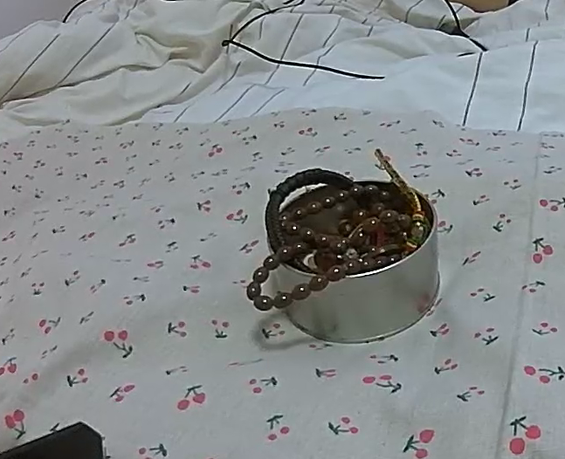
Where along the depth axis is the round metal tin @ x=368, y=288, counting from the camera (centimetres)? I'd estimate 27.6 cm.
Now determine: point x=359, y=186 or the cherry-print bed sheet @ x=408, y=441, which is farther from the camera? point x=359, y=186
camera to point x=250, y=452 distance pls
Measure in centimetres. Roughly 21.7 cm.
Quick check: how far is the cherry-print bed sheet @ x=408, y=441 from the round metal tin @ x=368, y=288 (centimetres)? Straight line: 9.0 cm.
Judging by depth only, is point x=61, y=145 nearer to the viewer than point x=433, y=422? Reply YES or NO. NO
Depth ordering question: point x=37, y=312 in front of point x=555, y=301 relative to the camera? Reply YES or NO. NO
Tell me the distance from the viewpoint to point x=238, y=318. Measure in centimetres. Depth: 32.0 cm.
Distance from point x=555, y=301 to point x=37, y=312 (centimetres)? About 33.1 cm apart.
